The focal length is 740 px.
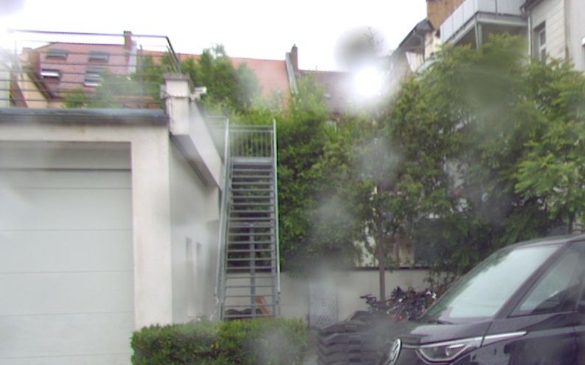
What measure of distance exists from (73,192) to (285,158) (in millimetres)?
11164

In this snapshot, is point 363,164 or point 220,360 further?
point 363,164

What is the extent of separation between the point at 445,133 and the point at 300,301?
7.14m

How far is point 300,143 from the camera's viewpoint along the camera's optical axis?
23813 millimetres

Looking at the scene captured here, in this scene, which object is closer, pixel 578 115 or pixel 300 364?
pixel 300 364

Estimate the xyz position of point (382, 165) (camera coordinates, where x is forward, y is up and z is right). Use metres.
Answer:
(18.16, 0.42, 2.24)

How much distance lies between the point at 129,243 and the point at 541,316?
791 cm

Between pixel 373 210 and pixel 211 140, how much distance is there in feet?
14.7

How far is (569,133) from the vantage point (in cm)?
1635

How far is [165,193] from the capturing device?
11.1 meters

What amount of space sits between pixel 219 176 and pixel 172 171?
20.3 feet

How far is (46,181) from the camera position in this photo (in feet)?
38.7

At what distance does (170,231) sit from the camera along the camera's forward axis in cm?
1110

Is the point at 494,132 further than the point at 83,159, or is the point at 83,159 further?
the point at 494,132

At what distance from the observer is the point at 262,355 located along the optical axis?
8859 millimetres

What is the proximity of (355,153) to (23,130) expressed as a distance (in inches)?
301

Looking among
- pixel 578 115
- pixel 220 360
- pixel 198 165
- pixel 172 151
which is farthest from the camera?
pixel 578 115

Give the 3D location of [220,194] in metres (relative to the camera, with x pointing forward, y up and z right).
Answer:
(18.13, -0.31, -1.63)

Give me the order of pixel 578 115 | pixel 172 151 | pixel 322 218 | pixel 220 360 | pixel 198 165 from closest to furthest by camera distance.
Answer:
pixel 220 360 < pixel 172 151 < pixel 198 165 < pixel 578 115 < pixel 322 218

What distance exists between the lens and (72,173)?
11822 mm

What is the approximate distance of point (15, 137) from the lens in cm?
1113

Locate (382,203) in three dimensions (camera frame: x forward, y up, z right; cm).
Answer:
(1752, -47, 216)

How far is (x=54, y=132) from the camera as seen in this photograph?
11.2m
